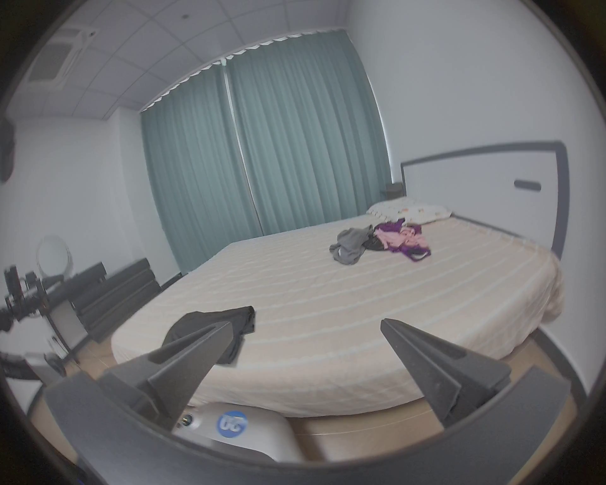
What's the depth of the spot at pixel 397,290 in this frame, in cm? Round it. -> 47
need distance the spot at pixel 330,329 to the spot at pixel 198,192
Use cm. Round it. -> 230
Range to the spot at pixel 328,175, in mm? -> 1793
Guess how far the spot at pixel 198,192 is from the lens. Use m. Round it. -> 1.91
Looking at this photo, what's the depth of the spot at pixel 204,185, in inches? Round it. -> 74
